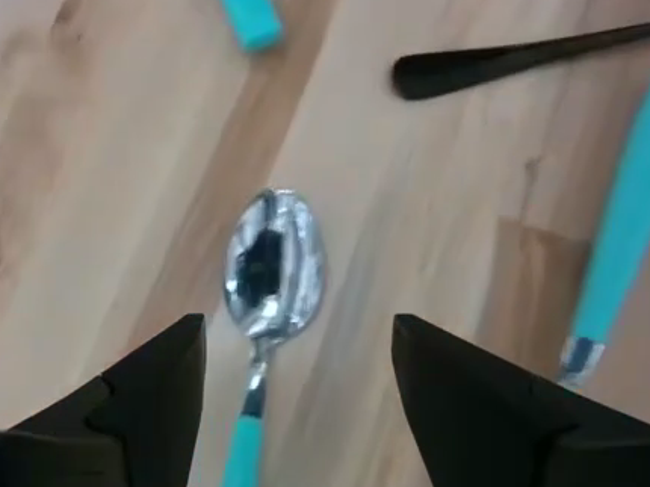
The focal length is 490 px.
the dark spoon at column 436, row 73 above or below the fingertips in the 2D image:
above
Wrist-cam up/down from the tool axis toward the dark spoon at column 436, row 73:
up
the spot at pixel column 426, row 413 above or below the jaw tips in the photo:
below
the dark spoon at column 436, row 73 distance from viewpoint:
0.199 m
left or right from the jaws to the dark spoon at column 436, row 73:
right
